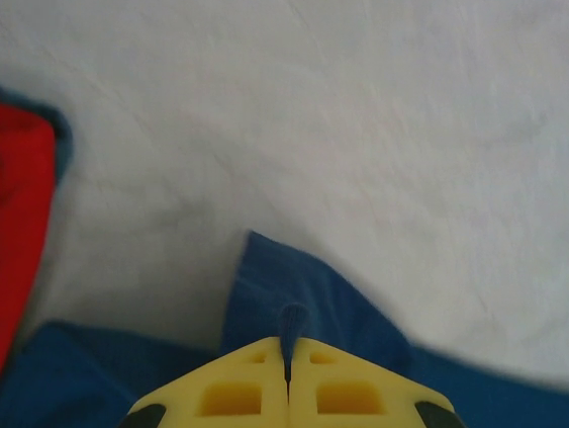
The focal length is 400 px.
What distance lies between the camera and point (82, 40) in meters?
0.204

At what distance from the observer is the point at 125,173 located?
0.208m

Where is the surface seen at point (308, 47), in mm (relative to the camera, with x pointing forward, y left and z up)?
(233, -14, 98)

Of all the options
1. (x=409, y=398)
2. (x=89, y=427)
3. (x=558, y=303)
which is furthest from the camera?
(x=558, y=303)

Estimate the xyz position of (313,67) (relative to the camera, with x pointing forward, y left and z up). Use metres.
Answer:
(0.233, -0.017, 0.087)

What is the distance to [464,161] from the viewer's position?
256mm

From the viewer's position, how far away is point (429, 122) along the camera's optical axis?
0.822 feet

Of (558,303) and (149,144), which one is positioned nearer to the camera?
(149,144)

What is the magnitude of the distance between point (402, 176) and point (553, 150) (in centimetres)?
11.9

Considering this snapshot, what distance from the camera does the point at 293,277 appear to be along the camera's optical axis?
217mm

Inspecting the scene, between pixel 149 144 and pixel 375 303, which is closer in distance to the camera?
pixel 149 144

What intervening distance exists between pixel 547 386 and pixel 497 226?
11.5 centimetres

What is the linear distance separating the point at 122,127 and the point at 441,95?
0.194 metres

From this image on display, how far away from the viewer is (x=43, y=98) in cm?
19.9

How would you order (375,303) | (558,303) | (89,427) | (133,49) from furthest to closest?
(558,303)
(375,303)
(133,49)
(89,427)

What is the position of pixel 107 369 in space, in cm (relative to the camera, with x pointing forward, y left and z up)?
(19.5, 8.7, -7.7)

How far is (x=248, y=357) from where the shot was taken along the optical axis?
8.0 centimetres

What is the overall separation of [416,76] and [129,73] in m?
0.171

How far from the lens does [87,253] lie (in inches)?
7.99

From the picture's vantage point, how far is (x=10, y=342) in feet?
0.632

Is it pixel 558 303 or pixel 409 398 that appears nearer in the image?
pixel 409 398

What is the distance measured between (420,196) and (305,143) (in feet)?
0.266

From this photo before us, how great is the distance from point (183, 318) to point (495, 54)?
0.260 m
